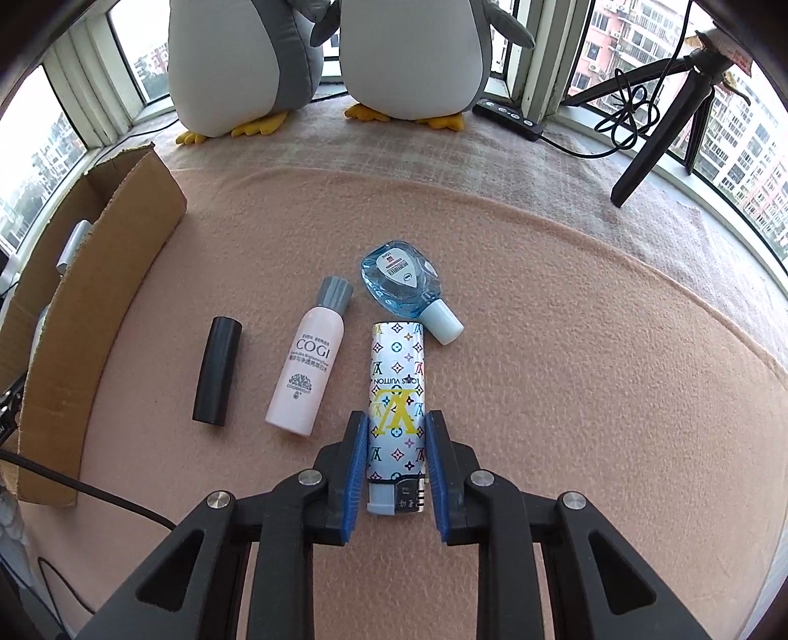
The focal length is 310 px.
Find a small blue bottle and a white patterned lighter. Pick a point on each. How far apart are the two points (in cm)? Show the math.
Small blue bottle: at (400, 278), depth ≈ 13.3 cm
White patterned lighter: at (395, 452), depth ≈ 11.1 cm
Difference across the image ≈ 7.0 cm
Depth difference = 13.3 - 11.1 = 2.2 cm
Total distance = √(difference across the image² + depth difference²) = √(7.0² + 2.2²) = 7.3 cm
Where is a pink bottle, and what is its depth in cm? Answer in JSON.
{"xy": [305, 374], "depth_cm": 11.6}
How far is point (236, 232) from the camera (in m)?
0.168
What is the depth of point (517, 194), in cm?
17.8
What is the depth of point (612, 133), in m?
0.161
